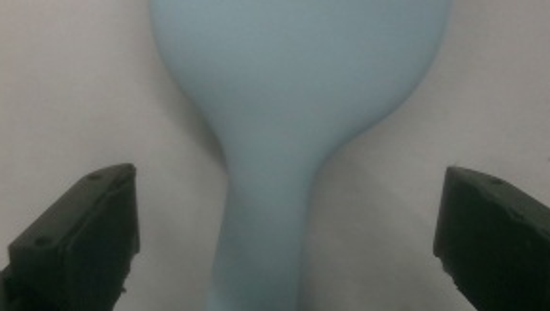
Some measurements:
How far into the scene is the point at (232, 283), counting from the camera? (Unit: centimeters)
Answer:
Approximately 10.5 cm.
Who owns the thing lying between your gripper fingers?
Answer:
I can't tell from the photo.
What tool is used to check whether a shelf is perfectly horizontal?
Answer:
A spirit level.
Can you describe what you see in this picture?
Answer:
A smooth, pale blue object with a wide rounded top and a narrower handle lies on a plain greyish surface, between my two dark gripper fingers.
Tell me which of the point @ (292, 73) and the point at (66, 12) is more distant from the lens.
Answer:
The point at (66, 12) is deeper.
